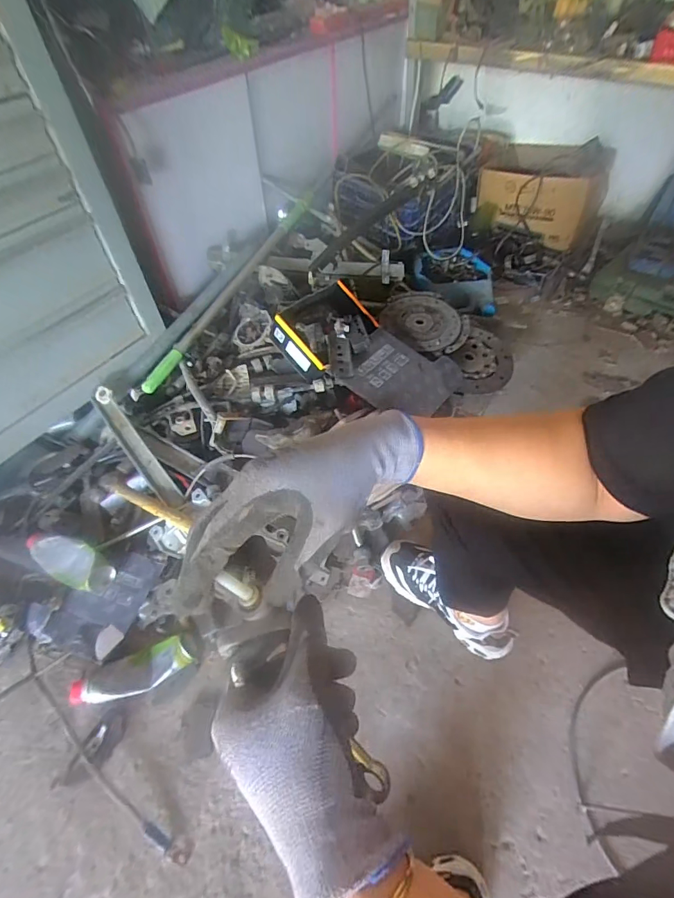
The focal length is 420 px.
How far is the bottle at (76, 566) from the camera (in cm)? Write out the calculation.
Opposite edges: (27, 539), (112, 581)
Physical size ≈ 17.9 cm
Size in the image = √((112 - 27)² + (581 - 539)²) = 95 px
Distance from the camera = focal length × physical size / size in the image = 420 × 17.9 / 95 = 79.1 cm
